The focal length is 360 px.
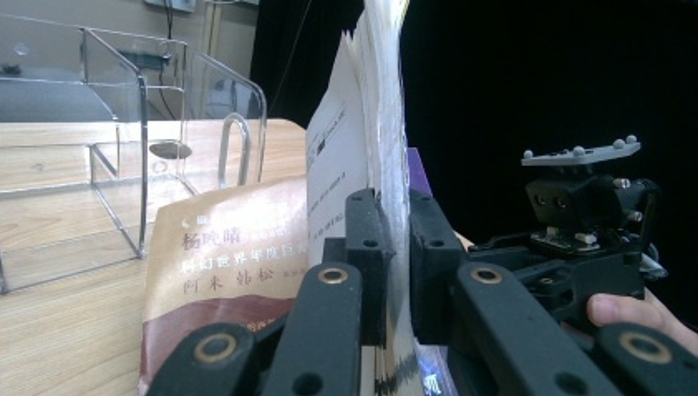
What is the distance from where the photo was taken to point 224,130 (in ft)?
1.038

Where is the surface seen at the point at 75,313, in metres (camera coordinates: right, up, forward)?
(-0.179, -0.076, 0.233)

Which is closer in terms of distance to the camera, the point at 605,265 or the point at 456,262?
the point at 456,262

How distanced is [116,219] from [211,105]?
0.131 m

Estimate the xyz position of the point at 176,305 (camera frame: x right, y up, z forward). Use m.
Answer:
(-0.100, -0.063, 0.209)

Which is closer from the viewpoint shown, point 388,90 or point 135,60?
point 388,90

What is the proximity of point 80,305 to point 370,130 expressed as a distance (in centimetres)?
24.3

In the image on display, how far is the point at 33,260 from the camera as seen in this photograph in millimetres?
257

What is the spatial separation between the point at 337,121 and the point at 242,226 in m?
0.118

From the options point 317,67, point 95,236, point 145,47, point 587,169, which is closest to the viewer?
point 587,169

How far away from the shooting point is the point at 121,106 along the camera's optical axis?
0.257 metres

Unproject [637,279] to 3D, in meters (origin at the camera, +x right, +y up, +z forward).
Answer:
(0.160, -0.045, 0.197)

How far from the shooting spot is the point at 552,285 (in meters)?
0.175

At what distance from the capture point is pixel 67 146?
0.378m

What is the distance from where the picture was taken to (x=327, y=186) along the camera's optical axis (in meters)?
0.172

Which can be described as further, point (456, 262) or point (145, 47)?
point (145, 47)

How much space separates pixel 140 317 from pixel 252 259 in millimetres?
92

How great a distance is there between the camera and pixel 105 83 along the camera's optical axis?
27.1cm

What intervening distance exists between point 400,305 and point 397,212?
2.3cm

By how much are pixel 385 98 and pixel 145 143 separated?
211 millimetres

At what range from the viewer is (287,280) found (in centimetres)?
23.0

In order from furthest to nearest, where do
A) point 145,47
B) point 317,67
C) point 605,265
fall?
point 317,67
point 145,47
point 605,265

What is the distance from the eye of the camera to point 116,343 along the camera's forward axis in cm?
22.5
